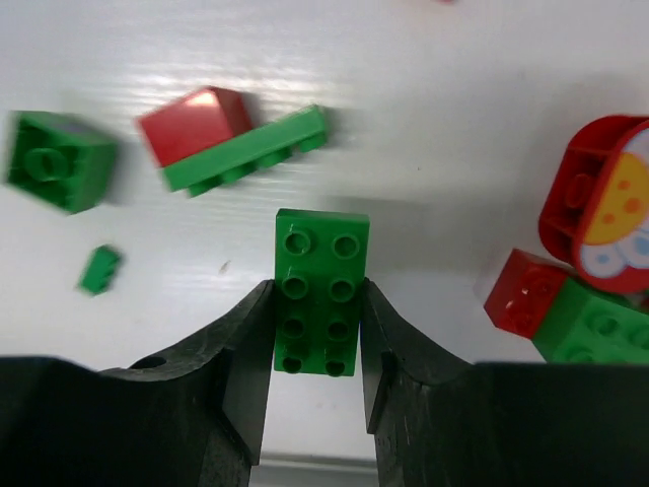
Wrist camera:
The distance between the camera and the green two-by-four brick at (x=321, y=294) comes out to 0.139 m.
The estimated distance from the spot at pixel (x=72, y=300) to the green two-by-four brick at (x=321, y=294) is 0.144 m.
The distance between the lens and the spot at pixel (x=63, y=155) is 0.157 m.
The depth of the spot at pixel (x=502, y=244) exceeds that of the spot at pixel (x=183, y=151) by 0.031 m.
